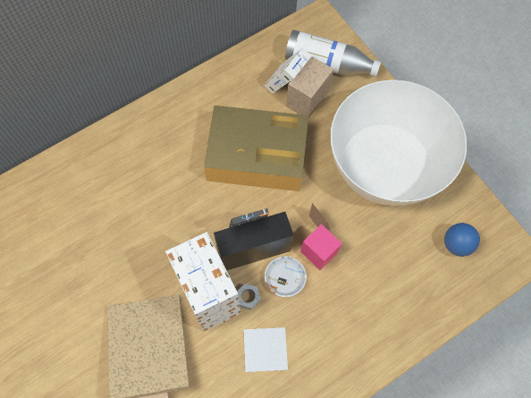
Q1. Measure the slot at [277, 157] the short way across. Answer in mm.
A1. 28

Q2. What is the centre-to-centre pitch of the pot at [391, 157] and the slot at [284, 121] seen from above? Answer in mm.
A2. 202

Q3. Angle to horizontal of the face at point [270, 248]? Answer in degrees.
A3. 90

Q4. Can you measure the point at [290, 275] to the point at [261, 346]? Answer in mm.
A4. 134

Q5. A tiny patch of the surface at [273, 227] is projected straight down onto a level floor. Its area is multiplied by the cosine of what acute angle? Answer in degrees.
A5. 0

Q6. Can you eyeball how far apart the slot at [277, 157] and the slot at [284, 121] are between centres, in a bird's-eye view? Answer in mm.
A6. 72

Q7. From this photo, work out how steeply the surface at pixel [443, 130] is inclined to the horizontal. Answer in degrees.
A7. 71

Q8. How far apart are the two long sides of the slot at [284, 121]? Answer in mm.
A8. 23

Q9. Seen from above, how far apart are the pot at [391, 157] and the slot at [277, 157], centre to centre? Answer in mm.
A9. 208

